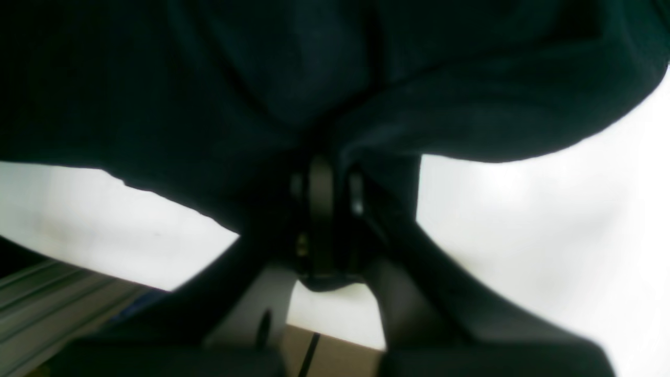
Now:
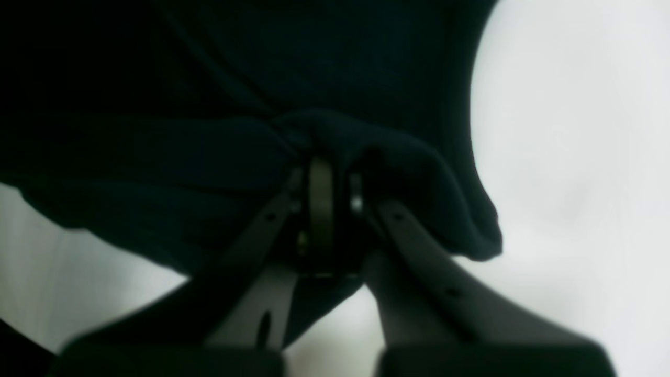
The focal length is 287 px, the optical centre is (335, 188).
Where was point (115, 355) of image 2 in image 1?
on the gripper
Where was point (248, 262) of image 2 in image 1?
on the gripper
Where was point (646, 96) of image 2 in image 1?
out of view
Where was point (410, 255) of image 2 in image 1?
on the gripper
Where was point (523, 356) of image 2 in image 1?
on the gripper
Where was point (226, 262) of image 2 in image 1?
on the gripper
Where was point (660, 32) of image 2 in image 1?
out of view
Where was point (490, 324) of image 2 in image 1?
on the gripper
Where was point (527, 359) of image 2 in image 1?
on the gripper
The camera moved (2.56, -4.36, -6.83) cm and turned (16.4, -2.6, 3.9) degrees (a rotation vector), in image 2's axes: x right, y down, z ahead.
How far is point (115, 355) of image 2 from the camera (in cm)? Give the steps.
Match in image 1: it moves with the camera, so can't triangulate
Estimated depth ≈ 3.6 cm
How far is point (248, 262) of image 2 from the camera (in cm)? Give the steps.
Match in image 1: it moves with the camera, so can't triangulate
Estimated depth ≈ 6.5 cm
